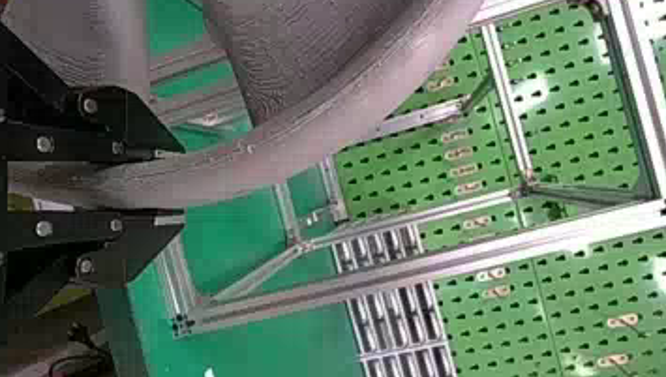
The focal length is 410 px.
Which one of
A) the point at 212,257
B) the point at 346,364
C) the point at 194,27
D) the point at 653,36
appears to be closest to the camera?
the point at 212,257

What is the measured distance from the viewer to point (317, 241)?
74.2 centimetres

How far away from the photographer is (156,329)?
353 mm

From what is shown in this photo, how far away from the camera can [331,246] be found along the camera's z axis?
1.036 meters

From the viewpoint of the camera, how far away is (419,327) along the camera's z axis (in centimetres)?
99.8

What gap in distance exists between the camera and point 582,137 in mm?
1055

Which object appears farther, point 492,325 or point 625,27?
point 492,325

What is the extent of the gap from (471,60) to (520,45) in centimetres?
13.4

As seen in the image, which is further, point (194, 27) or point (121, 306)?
point (194, 27)

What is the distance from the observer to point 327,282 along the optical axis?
349 mm

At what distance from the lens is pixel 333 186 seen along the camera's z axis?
1.156 metres

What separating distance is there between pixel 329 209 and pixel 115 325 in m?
0.783

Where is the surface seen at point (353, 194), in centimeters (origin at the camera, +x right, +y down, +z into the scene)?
(6.1, 1.6, 117.6)

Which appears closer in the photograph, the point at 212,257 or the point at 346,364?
the point at 212,257

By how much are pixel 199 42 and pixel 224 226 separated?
0.804 feet

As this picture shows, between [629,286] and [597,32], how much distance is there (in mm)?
680

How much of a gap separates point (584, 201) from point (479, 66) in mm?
763

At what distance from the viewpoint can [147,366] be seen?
13.06 inches

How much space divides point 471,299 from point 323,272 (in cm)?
46.5

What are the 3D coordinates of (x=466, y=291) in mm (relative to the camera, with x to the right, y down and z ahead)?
(374, 290, 1123)

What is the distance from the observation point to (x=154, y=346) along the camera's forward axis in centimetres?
34.5

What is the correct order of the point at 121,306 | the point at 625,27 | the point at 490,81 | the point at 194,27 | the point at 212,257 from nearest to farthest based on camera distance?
the point at 625,27, the point at 121,306, the point at 212,257, the point at 194,27, the point at 490,81

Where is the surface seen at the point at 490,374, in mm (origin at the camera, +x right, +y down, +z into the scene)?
(443, 523, 1117)
